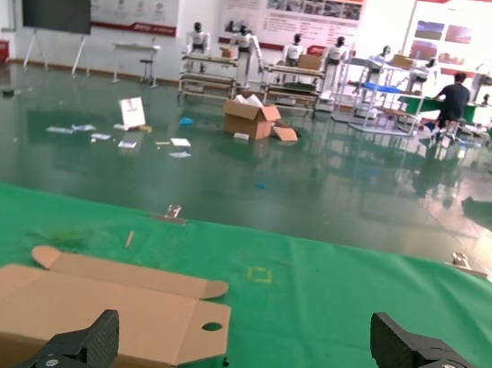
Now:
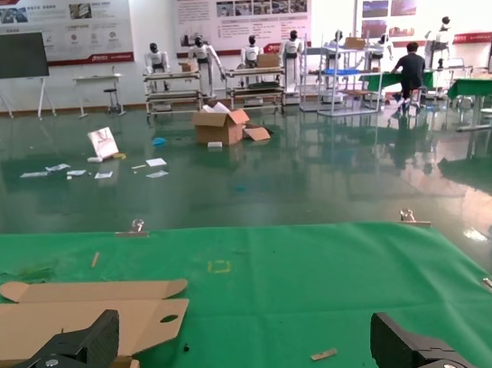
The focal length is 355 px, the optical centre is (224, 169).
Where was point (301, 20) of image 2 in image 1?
[350, 27]
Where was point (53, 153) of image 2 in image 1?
[80, 112]
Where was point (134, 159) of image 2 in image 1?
[158, 134]
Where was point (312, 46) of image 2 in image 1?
[357, 56]
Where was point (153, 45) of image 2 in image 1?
[197, 24]
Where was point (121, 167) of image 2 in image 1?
[145, 140]
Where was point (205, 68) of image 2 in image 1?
[244, 57]
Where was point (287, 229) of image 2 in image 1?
[331, 248]
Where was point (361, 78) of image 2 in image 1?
[400, 99]
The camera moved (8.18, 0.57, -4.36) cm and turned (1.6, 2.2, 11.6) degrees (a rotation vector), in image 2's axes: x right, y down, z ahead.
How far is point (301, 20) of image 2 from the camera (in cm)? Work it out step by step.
Match in image 1: (350, 27)
Lens distortion: small
Without the rotation = (350, 27) rotated by (-1.6, -2.2, -11.6) degrees = (304, 19)
Shift in x = 304 − 301 = 3 px, too small to triangulate
Depth ≈ 663.2 cm
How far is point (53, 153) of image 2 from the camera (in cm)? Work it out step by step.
Match in image 1: (80, 112)
Lens distortion: small
Without the rotation = (80, 112) rotated by (-1.6, -2.2, -11.6) degrees = (57, 153)
Shift in x = 57 − 53 = 4 px, too small to triangulate
Depth ≈ 465.8 cm
